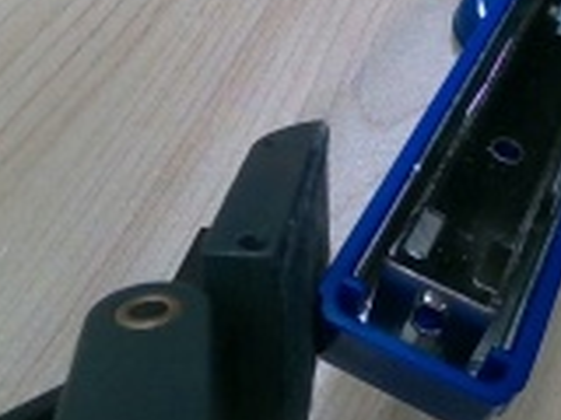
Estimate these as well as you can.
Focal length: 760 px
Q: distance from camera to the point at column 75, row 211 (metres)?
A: 0.163 m
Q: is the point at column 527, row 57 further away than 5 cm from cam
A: Yes
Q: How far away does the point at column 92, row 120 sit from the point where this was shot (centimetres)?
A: 17.0 cm
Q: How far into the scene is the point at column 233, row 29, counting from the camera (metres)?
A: 0.175 m
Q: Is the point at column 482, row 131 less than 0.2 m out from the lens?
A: Yes
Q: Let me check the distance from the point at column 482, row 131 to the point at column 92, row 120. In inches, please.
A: 3.8 in
